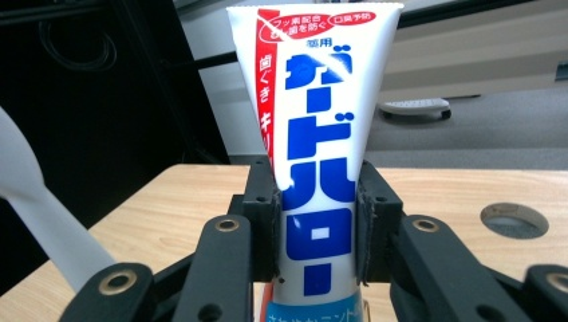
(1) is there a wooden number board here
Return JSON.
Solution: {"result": false}
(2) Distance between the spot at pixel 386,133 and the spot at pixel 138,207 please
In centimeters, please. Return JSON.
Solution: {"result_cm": 142.7}
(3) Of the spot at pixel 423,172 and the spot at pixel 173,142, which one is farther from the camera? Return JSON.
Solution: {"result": "spot at pixel 173,142"}
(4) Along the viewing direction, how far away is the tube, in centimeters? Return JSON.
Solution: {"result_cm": 8.0}
